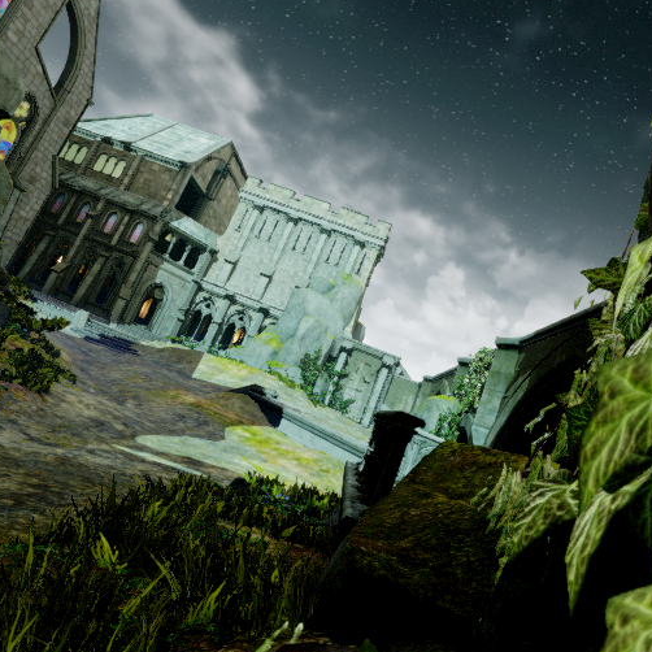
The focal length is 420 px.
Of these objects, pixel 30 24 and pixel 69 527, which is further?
pixel 30 24

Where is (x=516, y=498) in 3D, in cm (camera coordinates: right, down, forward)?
(107, 96, 235)

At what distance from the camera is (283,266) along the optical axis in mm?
36058

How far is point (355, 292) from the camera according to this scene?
34389mm

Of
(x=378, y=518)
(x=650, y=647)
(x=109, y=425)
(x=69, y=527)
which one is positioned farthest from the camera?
(x=109, y=425)

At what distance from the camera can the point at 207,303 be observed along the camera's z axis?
35838 millimetres

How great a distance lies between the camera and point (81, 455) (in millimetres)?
6297

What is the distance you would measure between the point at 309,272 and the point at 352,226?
5537mm

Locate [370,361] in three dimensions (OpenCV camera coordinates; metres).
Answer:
(3.58, 2.82, 33.41)

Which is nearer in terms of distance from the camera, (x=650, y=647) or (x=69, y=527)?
(x=650, y=647)

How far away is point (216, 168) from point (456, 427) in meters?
34.2

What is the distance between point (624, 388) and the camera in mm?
609

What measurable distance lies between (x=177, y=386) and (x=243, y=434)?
6.35 metres

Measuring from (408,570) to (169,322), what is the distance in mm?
35311

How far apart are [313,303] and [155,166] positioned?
1852 centimetres

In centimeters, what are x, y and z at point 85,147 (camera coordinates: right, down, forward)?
(-2152, -1599, 3677)

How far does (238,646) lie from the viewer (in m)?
1.92

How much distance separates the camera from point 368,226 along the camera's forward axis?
119ft

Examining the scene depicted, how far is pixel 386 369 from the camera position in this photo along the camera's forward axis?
33.0 m

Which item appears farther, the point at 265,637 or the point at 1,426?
the point at 1,426

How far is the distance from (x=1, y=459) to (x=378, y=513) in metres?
4.64

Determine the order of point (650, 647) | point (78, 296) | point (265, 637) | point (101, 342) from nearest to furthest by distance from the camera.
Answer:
point (650, 647) → point (265, 637) → point (101, 342) → point (78, 296)

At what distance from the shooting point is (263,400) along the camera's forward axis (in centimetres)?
1672
